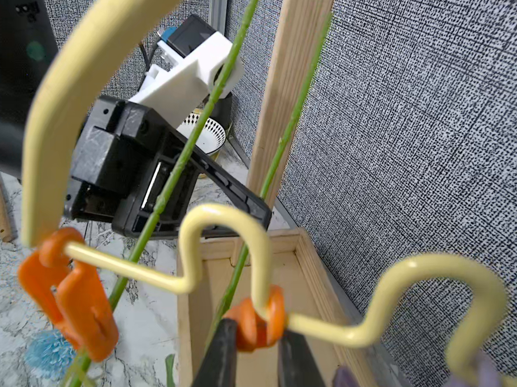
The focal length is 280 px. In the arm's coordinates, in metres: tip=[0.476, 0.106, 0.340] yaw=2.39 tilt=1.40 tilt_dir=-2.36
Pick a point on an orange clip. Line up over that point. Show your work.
Orange clip: pixel (85, 321)
Spot straight below the gripper: (257, 335)
Offset right in the image ~ -0.064 m
Offset up in the image ~ 0.009 m
Image right, in the arm's axes = (cos(yaw), sin(yaw)) = (cos(2.39), sin(2.39)) = (-0.731, 0.683)
Image up, in the arm's axes = (-sin(yaw), cos(yaw)) = (-0.683, -0.731)
Move = offset right * image right + offset up * image up = -0.064 * (-0.731, 0.683) + 0.009 * (-0.683, -0.731) = (0.041, -0.050) m
Goal = tip + move = (0.476, 0.106) + (0.041, -0.050) = (0.517, 0.056) m
Distance to move = sqrt(0.041**2 + (-0.050)**2) = 0.065 m
Lined up already (within 0.02 m)? 0.065 >= 0.02, so no
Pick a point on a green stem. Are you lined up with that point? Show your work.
Green stem: pixel (162, 201)
Spot straight below the gripper: (257, 335)
Offset right in the image ~ -0.051 m
Offset up in the image ~ 0.072 m
Image right, in the arm's axes = (cos(yaw), sin(yaw)) = (cos(2.39), sin(2.39)) = (-0.731, 0.683)
Image up, in the arm's axes = (-sin(yaw), cos(yaw)) = (-0.683, -0.731)
Move = offset right * image right + offset up * image up = -0.051 * (-0.731, 0.683) + 0.072 * (-0.683, -0.731) = (-0.012, -0.087) m
Goal = tip + move = (0.476, 0.106) + (-0.012, -0.087) = (0.464, 0.019) m
Distance to move = sqrt((-0.012)**2 + (-0.087)**2) = 0.088 m
Lined up (within 0.02 m)? 0.088 >= 0.02, so no
